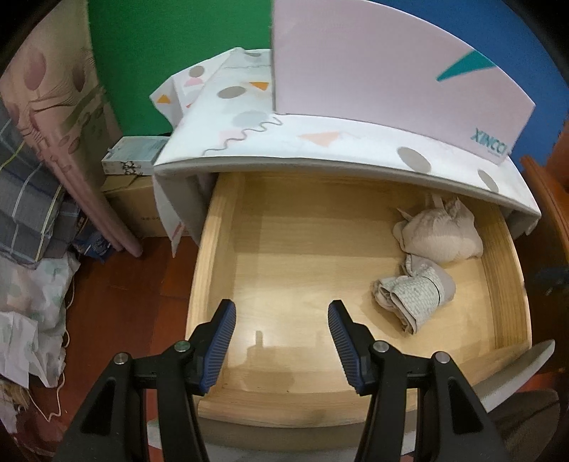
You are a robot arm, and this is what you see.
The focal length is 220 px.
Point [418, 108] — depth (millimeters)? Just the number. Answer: 138
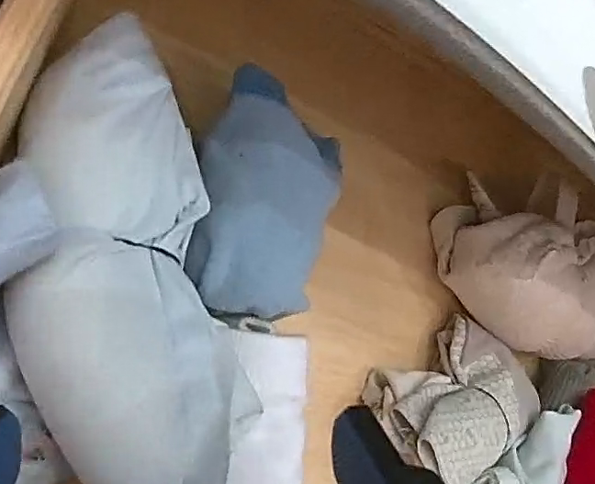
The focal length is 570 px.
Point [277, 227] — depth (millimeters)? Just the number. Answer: 199
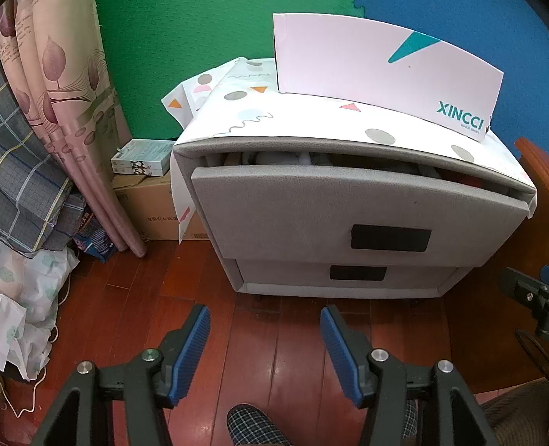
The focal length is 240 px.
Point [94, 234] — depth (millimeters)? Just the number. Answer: 619
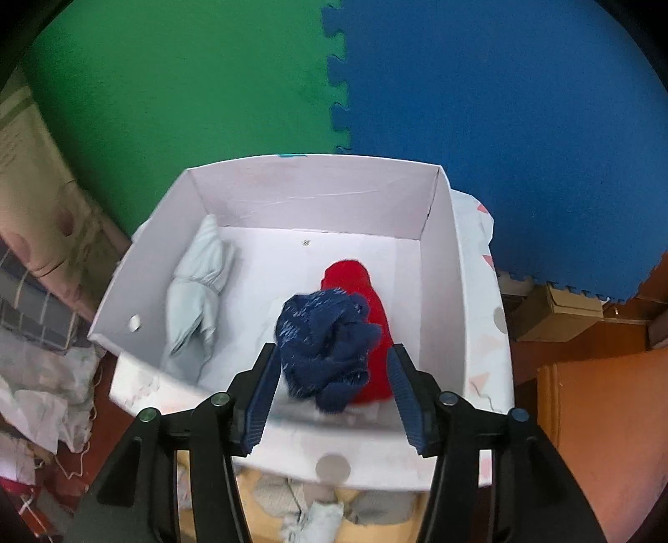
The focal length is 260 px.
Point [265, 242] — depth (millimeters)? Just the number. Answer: 323
